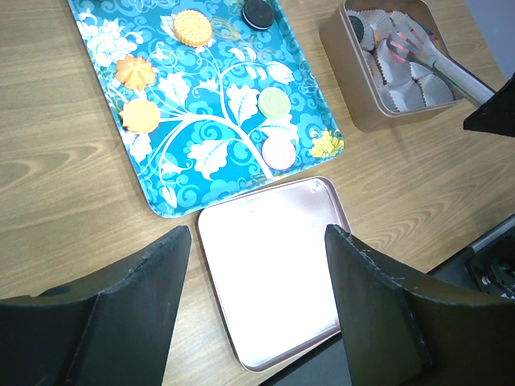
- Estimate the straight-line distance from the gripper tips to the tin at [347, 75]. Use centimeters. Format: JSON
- {"result_cm": 37.9}
